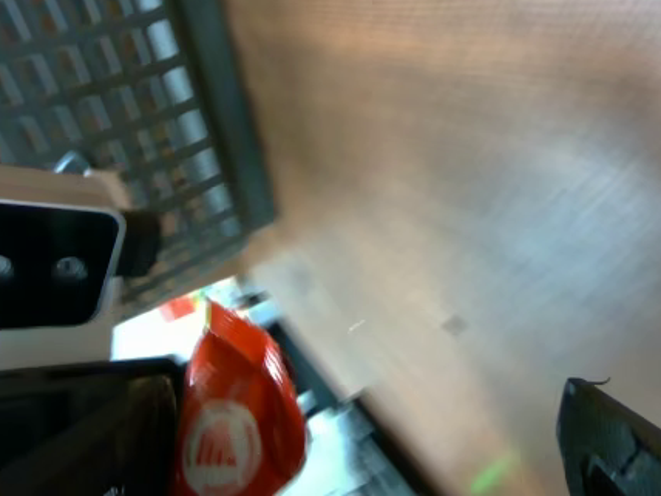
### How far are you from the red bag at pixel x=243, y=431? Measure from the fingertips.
23 millimetres

